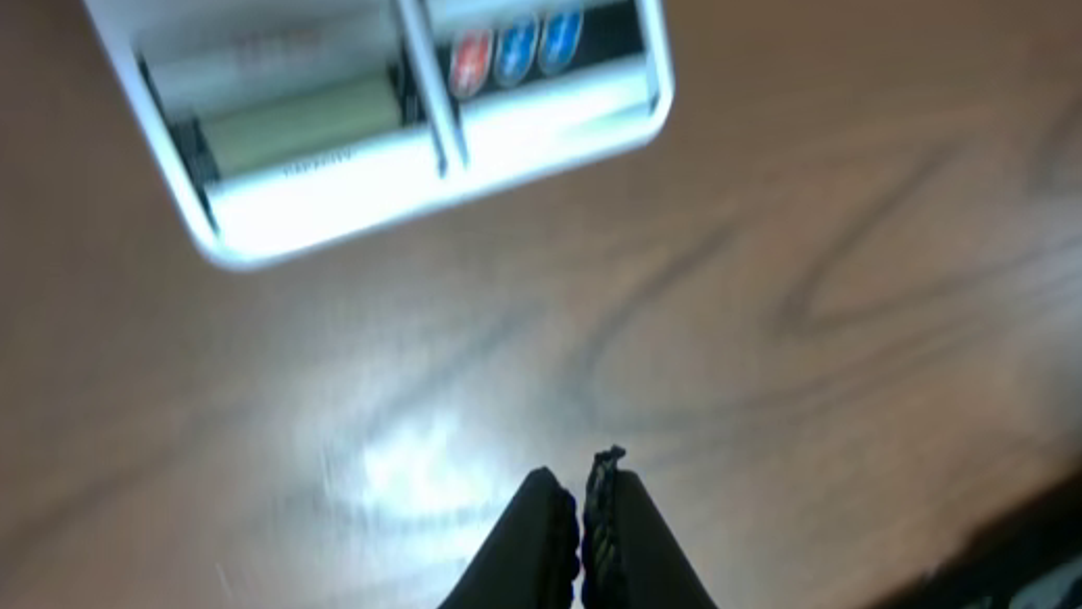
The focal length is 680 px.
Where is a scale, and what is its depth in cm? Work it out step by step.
Location: (386, 53)
Edges: (121, 82), (672, 82)
Span in the image = 672 - 121 = 551 px
True span ≈ 15.5 cm
Depth = focal length · true span / span in the image = 680 · 15.5 / 551 = 19.1 cm
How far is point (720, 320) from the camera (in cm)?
26.2
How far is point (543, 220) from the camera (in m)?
0.232
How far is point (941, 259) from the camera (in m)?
0.292
